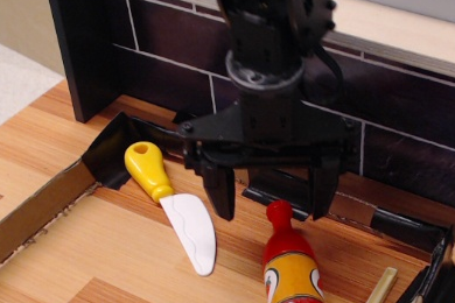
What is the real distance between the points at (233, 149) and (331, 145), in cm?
5.8
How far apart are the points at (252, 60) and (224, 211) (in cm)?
11.2
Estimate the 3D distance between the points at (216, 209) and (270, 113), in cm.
8.2
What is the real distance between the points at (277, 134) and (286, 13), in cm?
7.5
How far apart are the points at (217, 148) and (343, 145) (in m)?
0.074
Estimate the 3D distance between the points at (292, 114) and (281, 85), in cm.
2.8
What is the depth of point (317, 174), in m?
0.412
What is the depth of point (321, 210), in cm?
44.0
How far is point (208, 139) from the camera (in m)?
0.397
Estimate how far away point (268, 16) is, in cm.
33.2
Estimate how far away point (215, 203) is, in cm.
43.1
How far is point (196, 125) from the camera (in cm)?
40.1
